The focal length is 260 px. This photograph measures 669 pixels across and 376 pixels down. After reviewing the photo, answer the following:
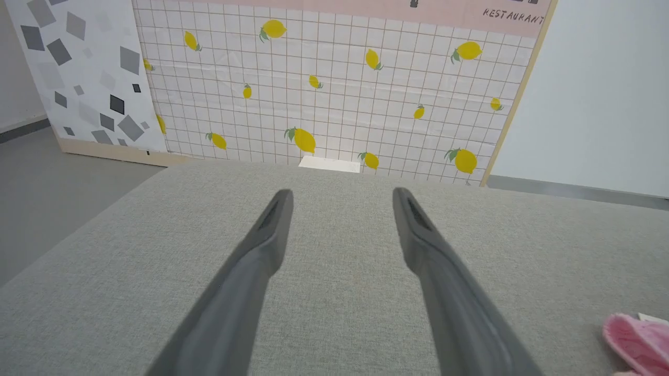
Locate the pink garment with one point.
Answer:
(634, 335)

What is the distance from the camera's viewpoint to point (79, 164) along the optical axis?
1.06m

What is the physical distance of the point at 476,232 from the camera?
312 mm

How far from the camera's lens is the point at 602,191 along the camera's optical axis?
3.551ft

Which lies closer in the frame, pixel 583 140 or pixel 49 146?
pixel 583 140

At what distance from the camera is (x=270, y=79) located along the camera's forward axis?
2.766 feet

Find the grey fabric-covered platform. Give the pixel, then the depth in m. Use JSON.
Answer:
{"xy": [339, 292], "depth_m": 0.228}

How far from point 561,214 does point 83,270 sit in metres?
0.60

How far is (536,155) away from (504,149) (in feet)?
0.48

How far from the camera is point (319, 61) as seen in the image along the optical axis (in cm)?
80.1

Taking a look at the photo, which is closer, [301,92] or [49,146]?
[301,92]

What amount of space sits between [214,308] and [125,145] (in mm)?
1306

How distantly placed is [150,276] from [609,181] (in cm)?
160.7

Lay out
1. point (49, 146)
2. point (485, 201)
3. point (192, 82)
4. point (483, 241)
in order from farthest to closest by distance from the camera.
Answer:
point (49, 146) → point (192, 82) → point (485, 201) → point (483, 241)

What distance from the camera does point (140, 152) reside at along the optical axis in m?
1.06

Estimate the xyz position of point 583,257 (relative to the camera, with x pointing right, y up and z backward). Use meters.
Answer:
(0.294, -0.095, -0.285)

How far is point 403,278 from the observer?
245mm

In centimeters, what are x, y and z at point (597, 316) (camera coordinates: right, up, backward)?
(24.4, -12.9, -21.9)

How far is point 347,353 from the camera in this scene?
185 mm
